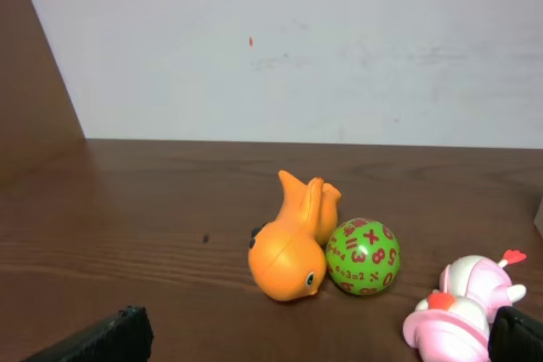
<question>Which way to the orange toy at (285, 255) from the tool tip, left or right?</question>
<answer>left</answer>
<question>In this picture, the green ball at (363, 261) is left of the gripper or right?</question>
<answer>right</answer>
<question>Would a 10 centimetres advance of the TCP along its approach vector fall short of the orange toy at (285, 255)? Write 1 for yes and 0 for no.</question>
<answer>1</answer>
